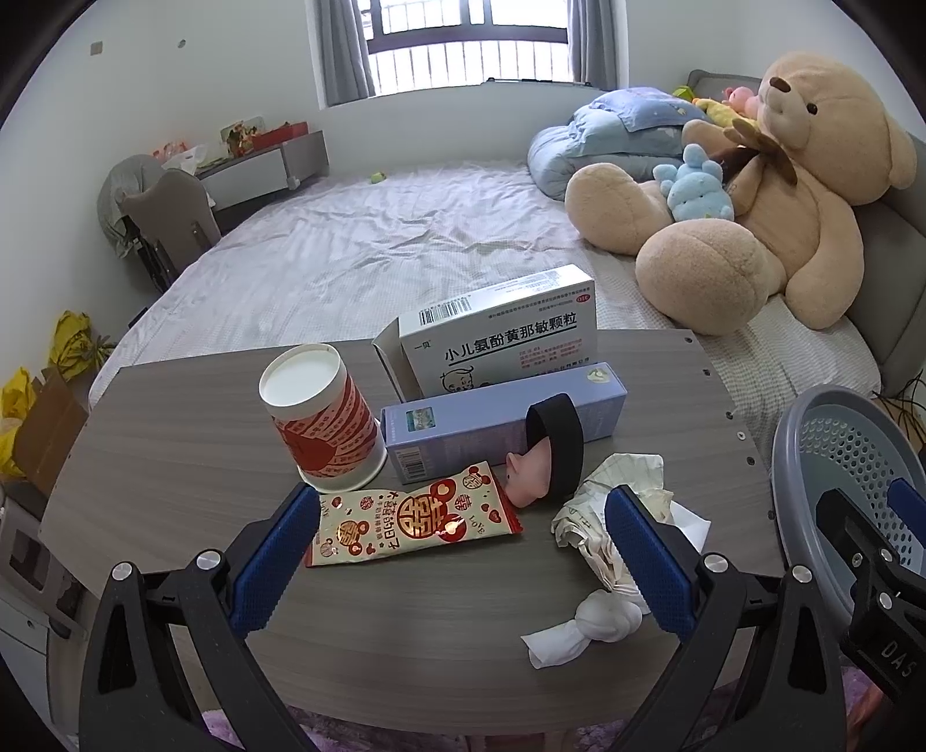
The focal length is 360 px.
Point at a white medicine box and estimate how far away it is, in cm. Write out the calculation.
Position in the image: (535, 324)
Edges: (383, 361), (595, 310)
Apparent size = sqrt((595 - 383)^2 + (361 - 310)^2) = 218 px
Real size: about 13.7 cm
Distance from the camera = focal length * real size / apparent size = 360 * 13.7 / 218 = 22.6 cm
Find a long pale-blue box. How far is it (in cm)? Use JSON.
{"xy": [432, 437], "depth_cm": 19.7}
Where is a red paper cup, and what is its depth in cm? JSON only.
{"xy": [329, 429], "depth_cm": 19.0}
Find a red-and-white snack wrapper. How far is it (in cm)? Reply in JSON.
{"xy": [362, 526], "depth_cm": 19.2}
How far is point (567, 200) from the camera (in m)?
0.643
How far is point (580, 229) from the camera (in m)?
0.658
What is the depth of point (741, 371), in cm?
41.6
